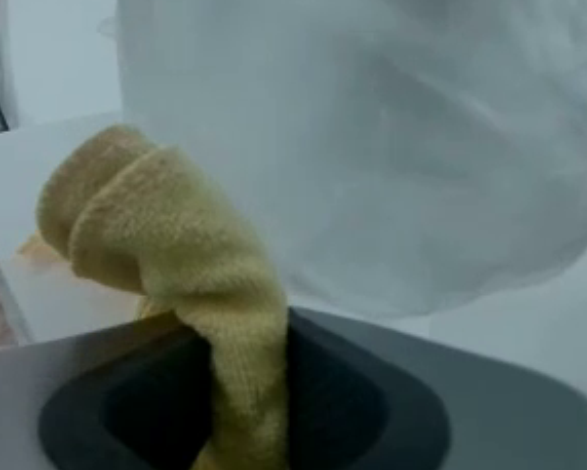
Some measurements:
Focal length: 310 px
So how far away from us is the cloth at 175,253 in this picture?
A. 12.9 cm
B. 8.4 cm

B.

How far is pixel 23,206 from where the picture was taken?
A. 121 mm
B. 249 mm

A.

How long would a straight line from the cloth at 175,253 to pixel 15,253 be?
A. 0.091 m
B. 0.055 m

A.

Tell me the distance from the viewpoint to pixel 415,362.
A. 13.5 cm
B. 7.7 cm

B.

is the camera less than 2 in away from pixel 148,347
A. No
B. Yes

A.

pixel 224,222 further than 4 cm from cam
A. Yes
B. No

A.

